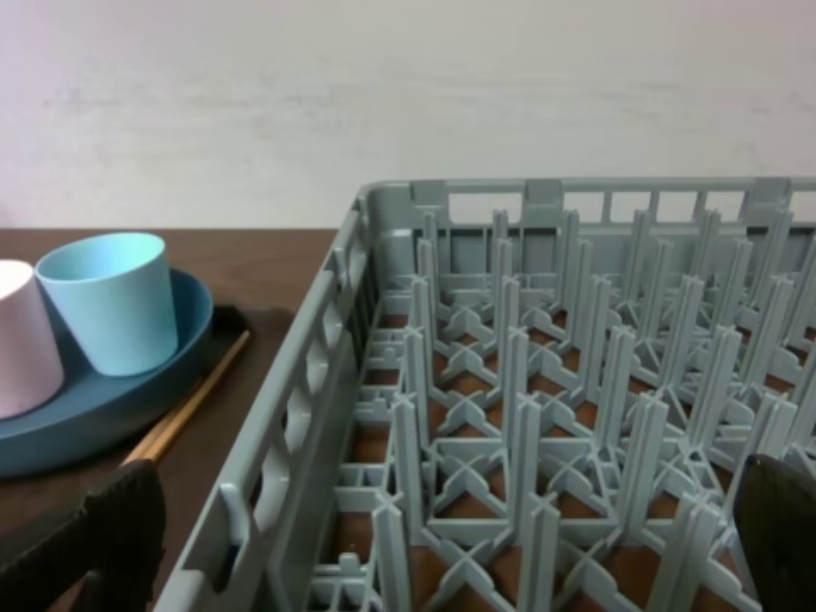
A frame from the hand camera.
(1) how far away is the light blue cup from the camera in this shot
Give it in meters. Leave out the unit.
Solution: 0.352
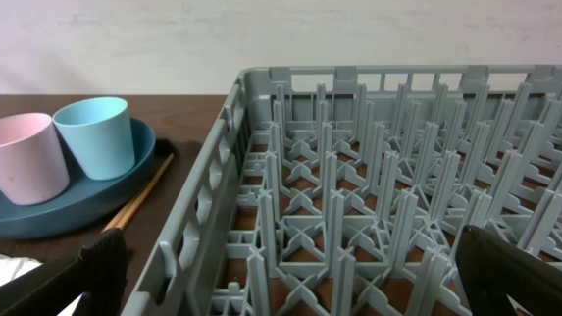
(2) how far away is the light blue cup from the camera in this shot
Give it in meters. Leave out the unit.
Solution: 0.377
